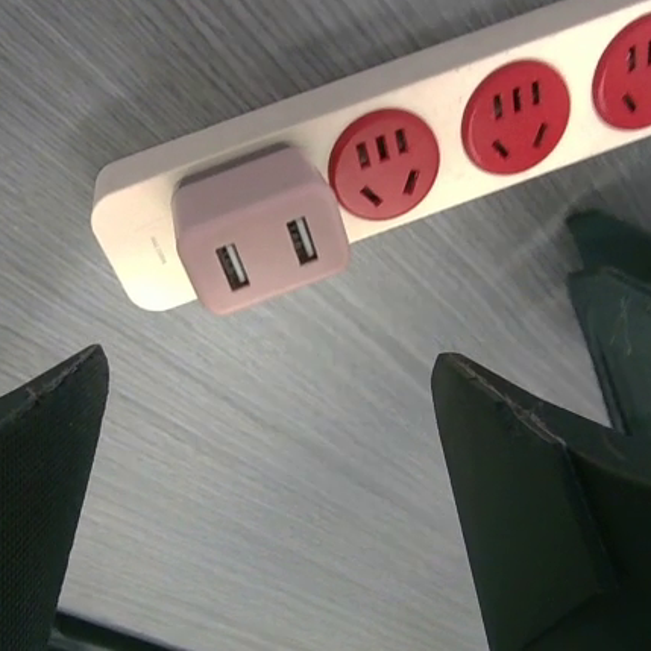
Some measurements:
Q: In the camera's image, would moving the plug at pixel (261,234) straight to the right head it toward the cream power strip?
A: Yes.
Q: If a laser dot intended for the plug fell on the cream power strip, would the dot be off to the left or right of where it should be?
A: Right.
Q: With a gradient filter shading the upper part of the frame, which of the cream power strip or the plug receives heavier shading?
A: The cream power strip.
